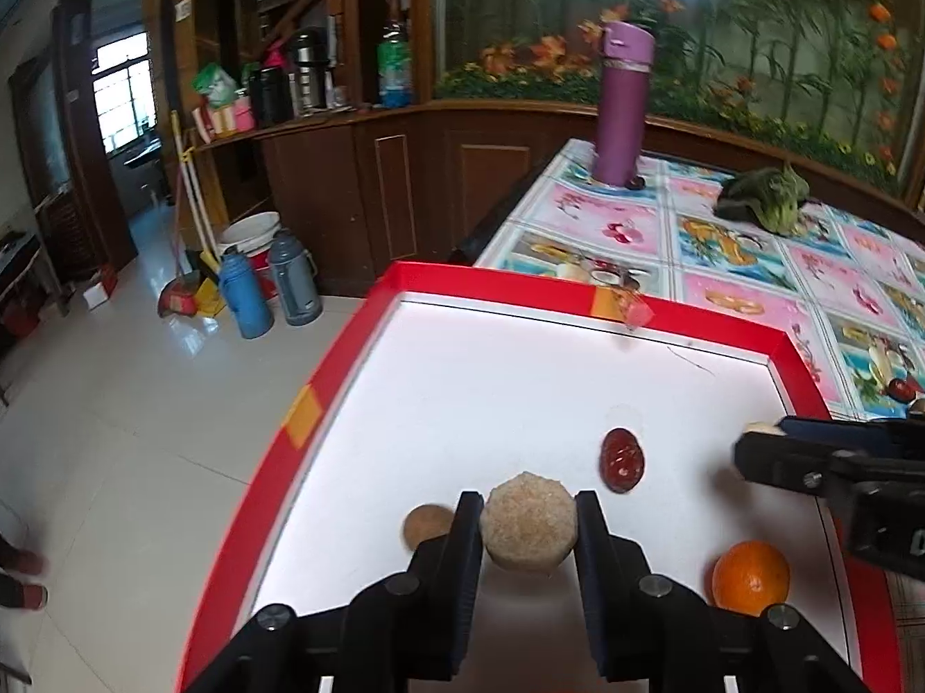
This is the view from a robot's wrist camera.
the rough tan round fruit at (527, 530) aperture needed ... 2 cm.
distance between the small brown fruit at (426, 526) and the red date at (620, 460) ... 8 cm.
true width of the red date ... 2 cm.
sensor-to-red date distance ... 17 cm.
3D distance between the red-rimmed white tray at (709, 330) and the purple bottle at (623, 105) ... 34 cm.
